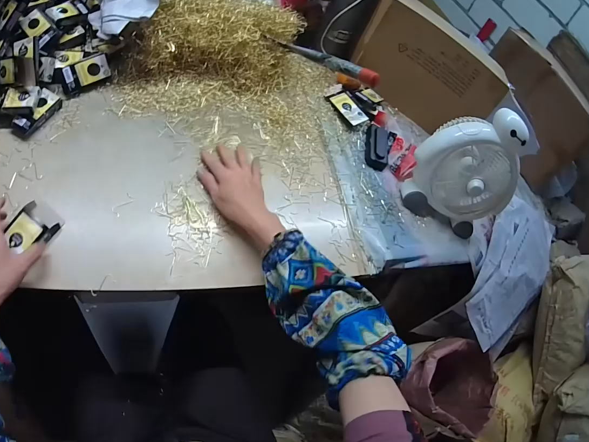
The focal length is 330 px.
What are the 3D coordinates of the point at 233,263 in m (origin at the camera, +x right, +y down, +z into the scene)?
(-0.087, 0.062, 0.476)

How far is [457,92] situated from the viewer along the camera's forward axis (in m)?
0.710

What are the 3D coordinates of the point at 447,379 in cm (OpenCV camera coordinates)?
(50.8, 49.3, 88.9)

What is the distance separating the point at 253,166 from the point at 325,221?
6.01 inches

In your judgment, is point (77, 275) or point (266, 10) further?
point (266, 10)

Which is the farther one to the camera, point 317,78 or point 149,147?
point 317,78

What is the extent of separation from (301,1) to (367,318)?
0.691 meters

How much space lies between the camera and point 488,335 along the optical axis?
2.439 ft

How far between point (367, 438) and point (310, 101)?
632 millimetres

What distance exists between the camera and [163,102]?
0.543 m

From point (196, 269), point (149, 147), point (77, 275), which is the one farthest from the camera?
point (149, 147)

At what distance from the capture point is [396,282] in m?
1.025

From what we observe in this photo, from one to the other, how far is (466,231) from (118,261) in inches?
27.32

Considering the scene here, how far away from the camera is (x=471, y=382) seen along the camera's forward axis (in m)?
0.836

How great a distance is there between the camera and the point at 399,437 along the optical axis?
0.785 ft

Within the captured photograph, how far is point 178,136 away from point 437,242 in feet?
1.751

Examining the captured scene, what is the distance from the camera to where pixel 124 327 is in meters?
0.407

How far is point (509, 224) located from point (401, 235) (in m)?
0.434

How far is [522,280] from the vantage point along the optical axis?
793mm

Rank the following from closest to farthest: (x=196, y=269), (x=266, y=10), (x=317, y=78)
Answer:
(x=196, y=269) → (x=266, y=10) → (x=317, y=78)

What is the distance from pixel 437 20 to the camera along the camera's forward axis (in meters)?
0.630

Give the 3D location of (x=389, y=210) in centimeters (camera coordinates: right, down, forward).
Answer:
(19.2, -1.9, 64.5)
